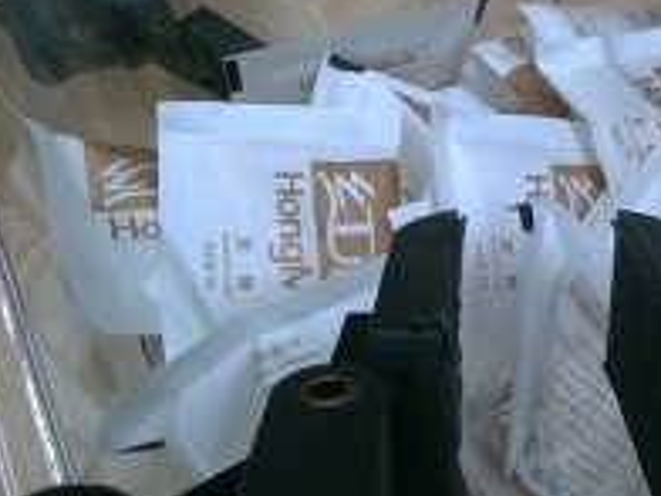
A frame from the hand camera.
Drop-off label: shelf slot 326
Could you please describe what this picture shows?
Several white paper packets with brown logos and printed text are piled together in what looks like a clear container, with black gripper parts in the foreground.
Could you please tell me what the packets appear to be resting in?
What looks like a clear container
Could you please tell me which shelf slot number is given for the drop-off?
The drop-off is shelf slot 326.
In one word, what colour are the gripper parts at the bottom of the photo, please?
Black
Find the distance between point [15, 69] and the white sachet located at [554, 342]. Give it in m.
~0.116 m
